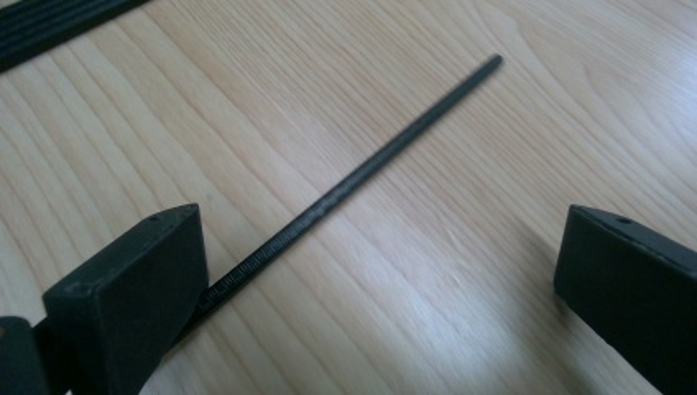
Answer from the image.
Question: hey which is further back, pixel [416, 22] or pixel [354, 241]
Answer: pixel [416, 22]

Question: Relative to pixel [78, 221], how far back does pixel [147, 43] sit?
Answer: approx. 30mm

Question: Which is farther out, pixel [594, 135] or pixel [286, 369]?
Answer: pixel [594, 135]

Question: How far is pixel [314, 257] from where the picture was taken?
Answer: approx. 98mm

